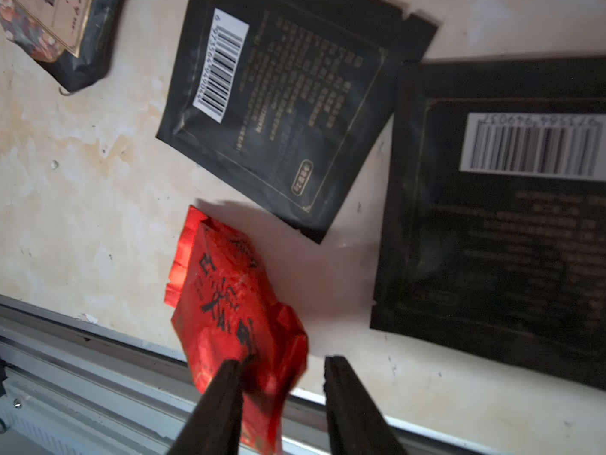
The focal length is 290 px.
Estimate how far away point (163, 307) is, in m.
0.175
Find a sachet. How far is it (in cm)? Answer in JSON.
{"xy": [534, 230], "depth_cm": 8.8}
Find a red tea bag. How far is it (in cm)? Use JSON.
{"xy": [231, 302], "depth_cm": 10.1}
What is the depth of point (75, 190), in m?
0.182
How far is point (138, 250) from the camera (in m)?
0.172
